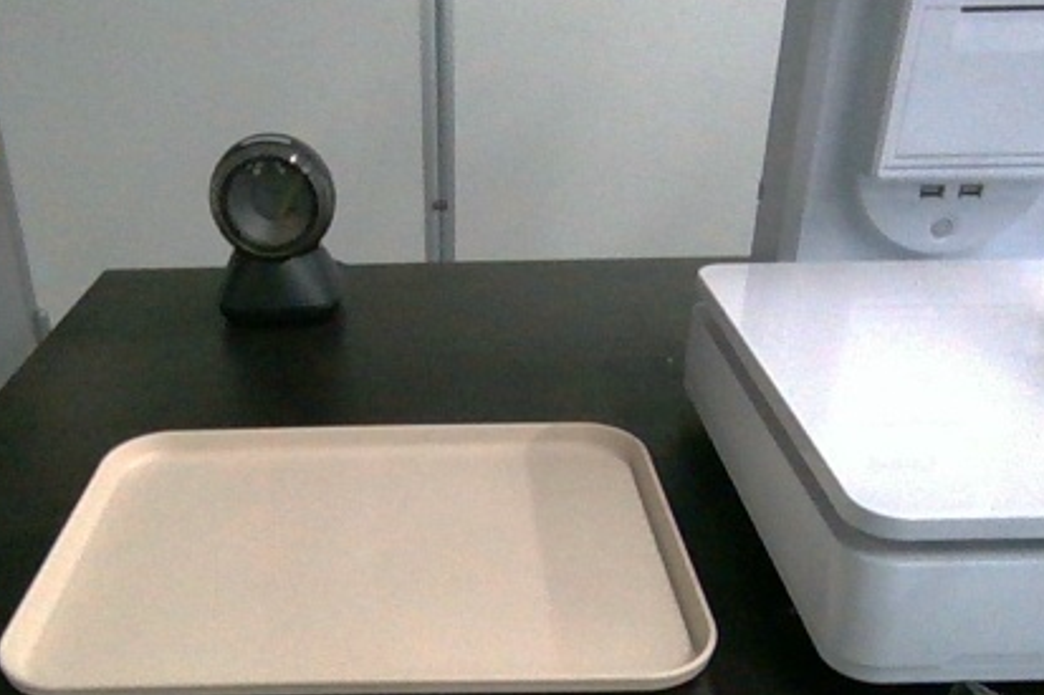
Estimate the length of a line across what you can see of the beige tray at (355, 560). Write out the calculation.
Physical span ~ 30.4 cm
Opposite edges: (45, 565), (684, 555)
Span in the image = sqrt((684 - 45)**2 + (565 - 555)**2) = 639 px
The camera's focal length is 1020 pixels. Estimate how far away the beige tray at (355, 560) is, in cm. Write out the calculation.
Depth = focal length * physical span / span in the image = 1020 * 30.4 / 639 = 48.5 cm
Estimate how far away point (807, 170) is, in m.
0.66
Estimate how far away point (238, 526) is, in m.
0.53
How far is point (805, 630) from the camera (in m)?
0.44
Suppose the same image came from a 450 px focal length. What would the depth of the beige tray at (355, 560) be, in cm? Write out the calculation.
Depth = focal length * physical span / span in the image = 450 * 30.4 / 639 = 21.4 cm
